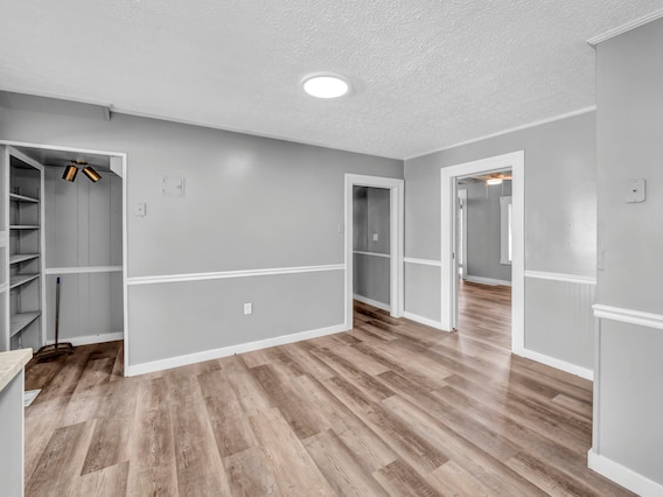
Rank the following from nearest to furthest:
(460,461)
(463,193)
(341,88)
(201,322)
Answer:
1. (460,461)
2. (341,88)
3. (201,322)
4. (463,193)

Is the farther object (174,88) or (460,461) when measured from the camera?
(174,88)

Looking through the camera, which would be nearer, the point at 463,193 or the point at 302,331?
the point at 302,331

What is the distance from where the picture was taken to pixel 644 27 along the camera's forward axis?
1437 millimetres

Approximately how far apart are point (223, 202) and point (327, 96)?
1631 mm

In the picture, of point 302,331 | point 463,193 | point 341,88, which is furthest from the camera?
point 463,193

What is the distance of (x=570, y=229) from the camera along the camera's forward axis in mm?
2722

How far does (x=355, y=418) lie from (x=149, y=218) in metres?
2.54

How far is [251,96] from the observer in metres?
2.47

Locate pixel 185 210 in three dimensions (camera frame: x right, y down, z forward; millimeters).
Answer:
(-1453, -379, 3126)

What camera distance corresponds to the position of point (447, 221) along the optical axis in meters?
3.92

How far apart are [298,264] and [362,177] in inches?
59.1

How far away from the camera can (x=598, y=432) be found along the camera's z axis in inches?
63.4

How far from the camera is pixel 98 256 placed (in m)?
3.83

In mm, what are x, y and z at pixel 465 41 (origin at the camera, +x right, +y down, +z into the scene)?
(752, -1160, 1665)

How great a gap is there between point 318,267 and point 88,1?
9.72 ft

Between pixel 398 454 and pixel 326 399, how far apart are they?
0.78m

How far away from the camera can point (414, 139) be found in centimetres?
355

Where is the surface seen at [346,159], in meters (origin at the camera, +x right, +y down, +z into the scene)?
(0.21, -1.20, 4.09)

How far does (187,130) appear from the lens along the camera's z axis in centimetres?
312

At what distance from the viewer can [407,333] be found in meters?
3.96

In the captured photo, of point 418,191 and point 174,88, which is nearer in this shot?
point 174,88

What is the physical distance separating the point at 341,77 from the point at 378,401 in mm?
2434
